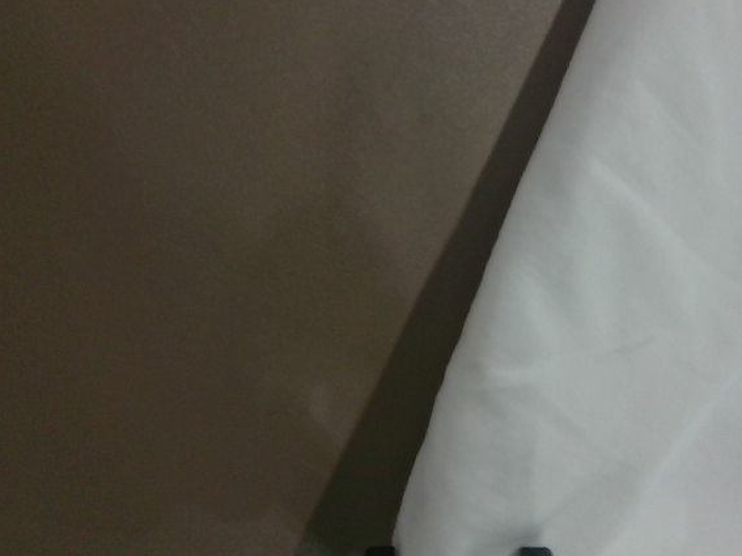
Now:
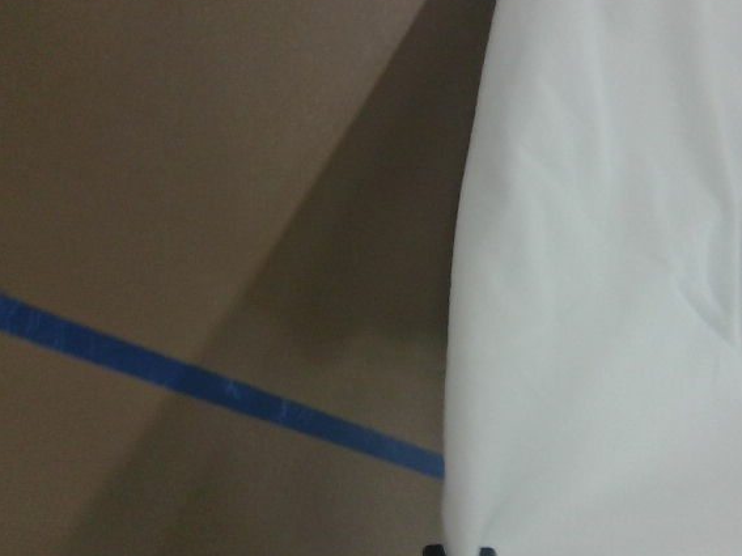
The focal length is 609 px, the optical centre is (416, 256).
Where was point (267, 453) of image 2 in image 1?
out of view
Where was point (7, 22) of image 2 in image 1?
out of view
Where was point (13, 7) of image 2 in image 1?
out of view
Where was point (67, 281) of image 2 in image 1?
out of view
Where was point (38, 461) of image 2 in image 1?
out of view
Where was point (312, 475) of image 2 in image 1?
out of view
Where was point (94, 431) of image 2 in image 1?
out of view
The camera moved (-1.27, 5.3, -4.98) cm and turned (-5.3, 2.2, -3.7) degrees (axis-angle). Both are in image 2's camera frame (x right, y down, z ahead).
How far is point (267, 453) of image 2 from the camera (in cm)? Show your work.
In image 1: out of view, so can't triangulate
Depth: about 21.1 cm
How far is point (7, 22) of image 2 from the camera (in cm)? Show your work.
In image 1: out of view, so can't triangulate
Depth: about 15.2 cm
